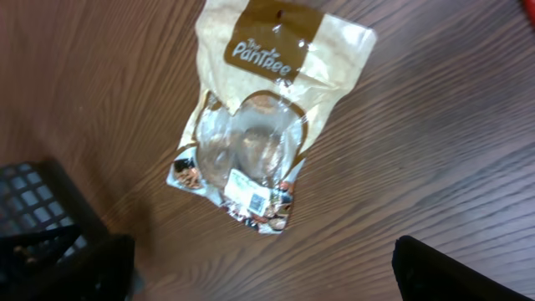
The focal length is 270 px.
**Question:** Is the claw right of the crinkled plastic bag @ (282, 53)? True or false?
**Answer:** false

**Question:** Which side should the gripper move toward to increase its distance from the white barcode sticker @ (246, 192)?
**Answer:** right

**Question:** In the camera image, is the crinkled plastic bag @ (282, 53) up or down from the white barcode sticker @ (246, 192)?
**Answer:** up

